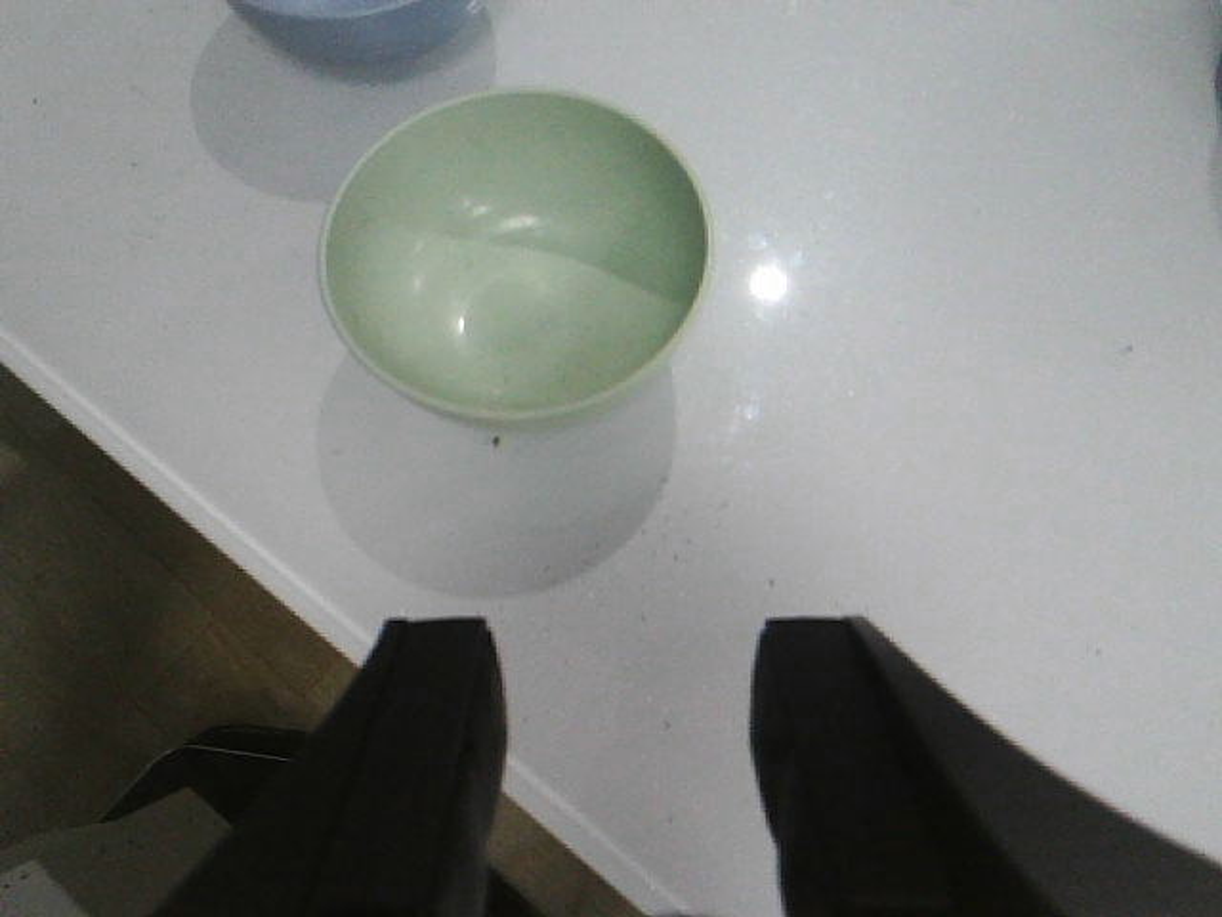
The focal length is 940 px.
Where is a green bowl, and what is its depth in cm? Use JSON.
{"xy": [516, 243], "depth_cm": 37.9}
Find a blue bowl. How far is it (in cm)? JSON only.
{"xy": [319, 29], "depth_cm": 36.8}
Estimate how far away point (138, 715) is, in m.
1.081
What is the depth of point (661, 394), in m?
0.363
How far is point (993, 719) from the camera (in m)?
0.314
